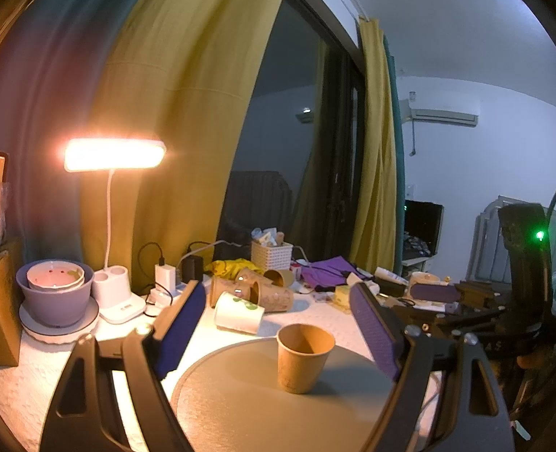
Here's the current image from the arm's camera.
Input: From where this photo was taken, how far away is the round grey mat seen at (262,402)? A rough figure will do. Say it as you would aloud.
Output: Twenty-one centimetres
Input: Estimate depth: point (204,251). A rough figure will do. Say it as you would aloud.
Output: Fifty-five centimetres
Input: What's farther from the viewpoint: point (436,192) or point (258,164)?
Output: Point (436,192)
